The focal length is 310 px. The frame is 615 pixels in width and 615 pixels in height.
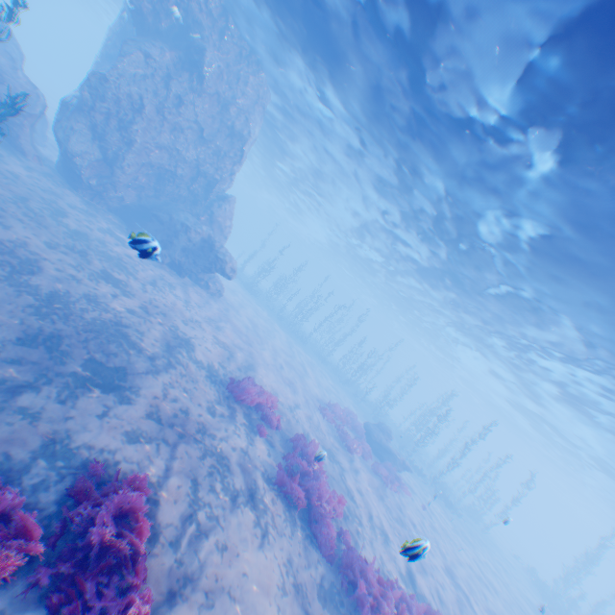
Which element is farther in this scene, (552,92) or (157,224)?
(157,224)

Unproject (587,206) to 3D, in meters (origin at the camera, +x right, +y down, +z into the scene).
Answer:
(8.75, -3.17, 9.61)

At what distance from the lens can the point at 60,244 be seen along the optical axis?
413 inches

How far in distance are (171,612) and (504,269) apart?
710 inches

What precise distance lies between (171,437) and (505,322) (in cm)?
2177

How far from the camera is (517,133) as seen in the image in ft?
31.1

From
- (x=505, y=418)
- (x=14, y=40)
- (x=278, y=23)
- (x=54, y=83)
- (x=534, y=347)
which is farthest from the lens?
(x=54, y=83)

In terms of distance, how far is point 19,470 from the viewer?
4875mm

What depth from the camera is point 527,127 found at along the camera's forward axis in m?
9.12

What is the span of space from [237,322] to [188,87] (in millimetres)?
13689

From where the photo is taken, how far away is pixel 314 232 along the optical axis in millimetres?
50656

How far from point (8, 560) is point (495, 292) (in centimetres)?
2170

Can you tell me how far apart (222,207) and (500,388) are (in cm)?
3722

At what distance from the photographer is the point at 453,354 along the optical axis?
139ft

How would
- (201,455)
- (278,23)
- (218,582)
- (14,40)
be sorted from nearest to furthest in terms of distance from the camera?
1. (218,582)
2. (201,455)
3. (278,23)
4. (14,40)

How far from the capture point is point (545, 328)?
1753 cm

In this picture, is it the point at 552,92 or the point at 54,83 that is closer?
the point at 552,92

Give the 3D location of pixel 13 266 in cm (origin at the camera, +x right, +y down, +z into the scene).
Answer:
(-775, -108, 812)

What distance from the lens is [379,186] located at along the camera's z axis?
19.7 meters

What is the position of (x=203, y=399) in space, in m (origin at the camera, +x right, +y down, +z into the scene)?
(-3.27, 2.88, 9.64)

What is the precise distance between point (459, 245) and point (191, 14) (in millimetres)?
19098

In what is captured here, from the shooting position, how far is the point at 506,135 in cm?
985
